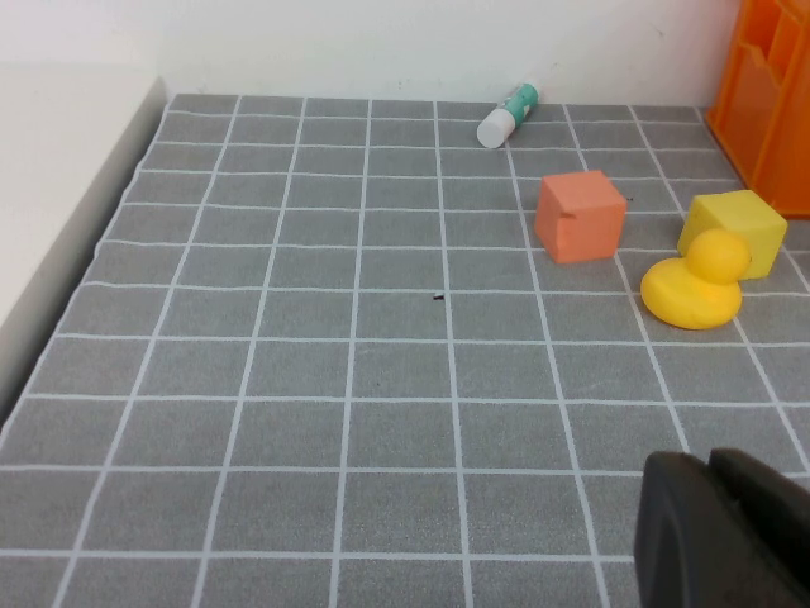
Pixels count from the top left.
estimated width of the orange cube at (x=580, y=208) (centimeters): 4.8
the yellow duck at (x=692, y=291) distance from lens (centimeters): 38.2
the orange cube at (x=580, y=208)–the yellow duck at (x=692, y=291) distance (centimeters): 7.2
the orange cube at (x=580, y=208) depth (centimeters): 40.8
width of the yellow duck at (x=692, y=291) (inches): 1.5
